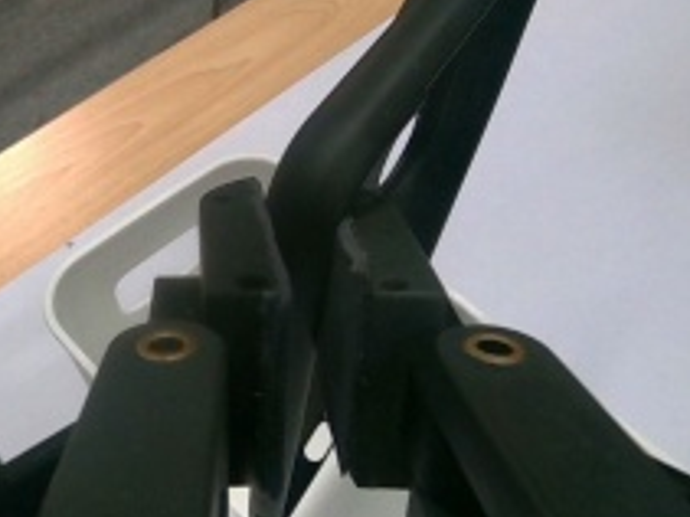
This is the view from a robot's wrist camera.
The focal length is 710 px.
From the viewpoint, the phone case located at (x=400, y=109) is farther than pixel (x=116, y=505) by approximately 5.0 cm.
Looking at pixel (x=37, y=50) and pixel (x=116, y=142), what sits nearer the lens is pixel (x=116, y=142).
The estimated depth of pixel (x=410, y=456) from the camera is 9.2 cm.
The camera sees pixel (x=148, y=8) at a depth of 154.5 cm.
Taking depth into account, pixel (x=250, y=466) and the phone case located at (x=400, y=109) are 5.5 cm apart.
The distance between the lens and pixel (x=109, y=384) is 7.3 cm.
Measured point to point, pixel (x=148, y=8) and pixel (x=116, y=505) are 164.6 cm apart.
